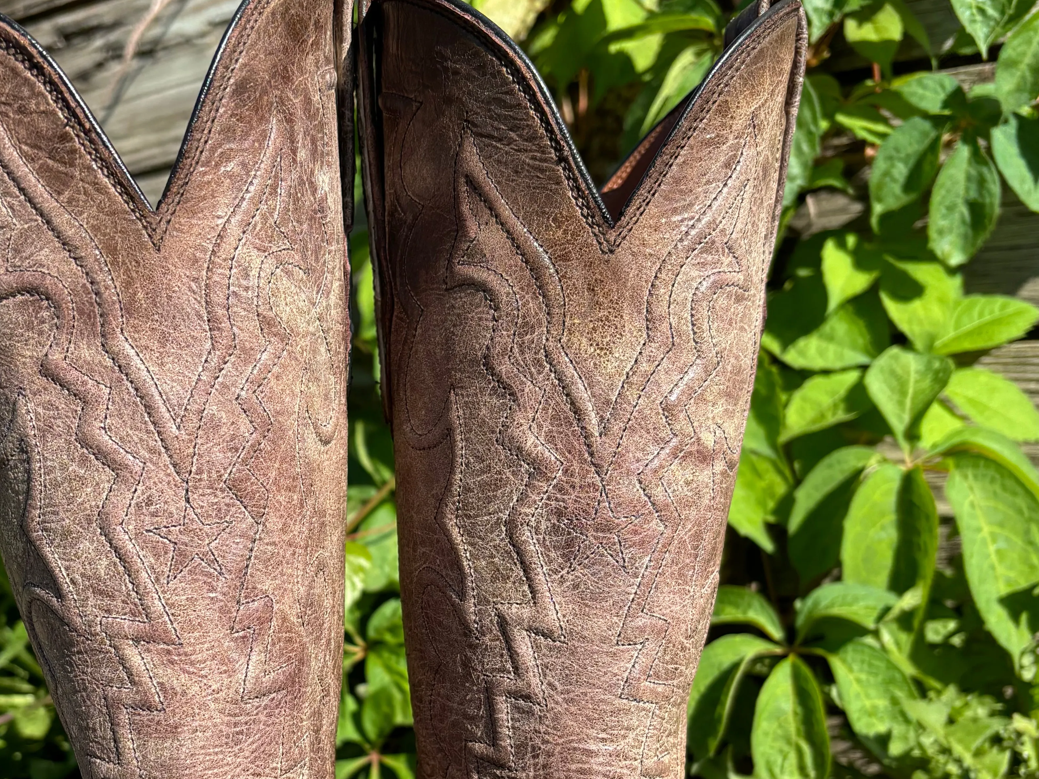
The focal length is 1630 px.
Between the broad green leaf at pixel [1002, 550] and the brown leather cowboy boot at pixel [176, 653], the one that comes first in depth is the brown leather cowboy boot.
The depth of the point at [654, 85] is 59.1 cm.
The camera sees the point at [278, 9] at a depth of 36.9 cm.
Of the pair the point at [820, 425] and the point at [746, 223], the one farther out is the point at [820, 425].
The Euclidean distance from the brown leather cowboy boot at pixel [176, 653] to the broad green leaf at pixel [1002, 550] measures 31.1 cm.
